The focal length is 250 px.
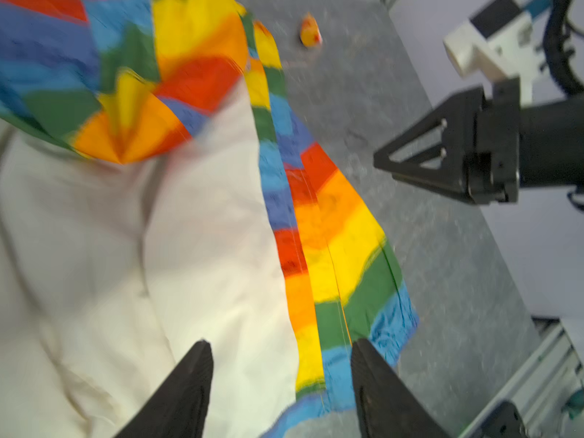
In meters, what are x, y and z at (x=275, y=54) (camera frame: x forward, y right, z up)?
(0.375, -0.027, 0.236)

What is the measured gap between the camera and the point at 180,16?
0.879ft

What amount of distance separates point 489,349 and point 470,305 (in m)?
0.065

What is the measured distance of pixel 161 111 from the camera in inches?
8.94

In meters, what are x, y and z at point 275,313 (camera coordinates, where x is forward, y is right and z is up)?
(0.252, -0.017, -0.090)

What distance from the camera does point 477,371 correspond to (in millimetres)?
386

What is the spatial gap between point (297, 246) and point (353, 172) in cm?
16.3

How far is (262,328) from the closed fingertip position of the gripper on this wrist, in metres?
0.156

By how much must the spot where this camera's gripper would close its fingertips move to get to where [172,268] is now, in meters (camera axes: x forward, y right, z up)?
(0.122, -0.101, 0.007)

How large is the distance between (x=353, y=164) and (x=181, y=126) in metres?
0.259

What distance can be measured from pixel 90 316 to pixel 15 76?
213mm

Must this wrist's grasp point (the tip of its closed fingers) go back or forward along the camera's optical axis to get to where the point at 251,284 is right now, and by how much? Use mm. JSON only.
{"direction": "forward", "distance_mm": 155}

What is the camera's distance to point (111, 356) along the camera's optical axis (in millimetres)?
183

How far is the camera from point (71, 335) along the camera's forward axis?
0.560 feet

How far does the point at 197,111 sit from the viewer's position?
0.249 metres

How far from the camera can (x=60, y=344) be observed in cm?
16.6

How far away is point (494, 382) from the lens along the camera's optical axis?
39.4cm

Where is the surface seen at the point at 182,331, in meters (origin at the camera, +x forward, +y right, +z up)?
(0.211, -0.096, -0.092)

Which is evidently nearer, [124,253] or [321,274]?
[124,253]

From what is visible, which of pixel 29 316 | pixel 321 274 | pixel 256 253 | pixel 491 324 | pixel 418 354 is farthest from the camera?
pixel 491 324

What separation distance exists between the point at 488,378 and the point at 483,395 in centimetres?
2.5

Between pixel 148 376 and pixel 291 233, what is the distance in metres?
0.186

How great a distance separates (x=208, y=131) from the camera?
26.6 centimetres

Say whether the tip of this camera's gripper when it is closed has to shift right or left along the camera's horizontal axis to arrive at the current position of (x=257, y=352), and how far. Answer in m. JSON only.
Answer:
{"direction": "left", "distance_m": 0.027}

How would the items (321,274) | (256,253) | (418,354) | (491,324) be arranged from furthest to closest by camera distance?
(491,324)
(418,354)
(321,274)
(256,253)

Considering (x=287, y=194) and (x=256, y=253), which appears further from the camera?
(x=287, y=194)

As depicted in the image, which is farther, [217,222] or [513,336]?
[513,336]
